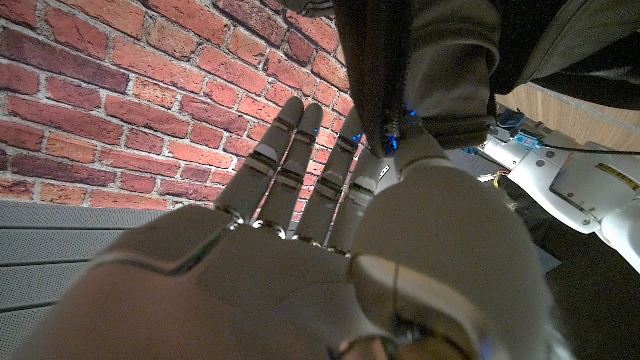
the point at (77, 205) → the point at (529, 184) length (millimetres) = 1037
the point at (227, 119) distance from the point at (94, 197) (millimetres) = 434
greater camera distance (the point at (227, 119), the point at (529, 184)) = point at (227, 119)
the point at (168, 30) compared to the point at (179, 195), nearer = point at (168, 30)
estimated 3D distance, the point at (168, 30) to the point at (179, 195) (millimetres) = 458
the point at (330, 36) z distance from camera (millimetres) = 690
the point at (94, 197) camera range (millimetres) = 649
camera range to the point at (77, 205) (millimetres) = 640
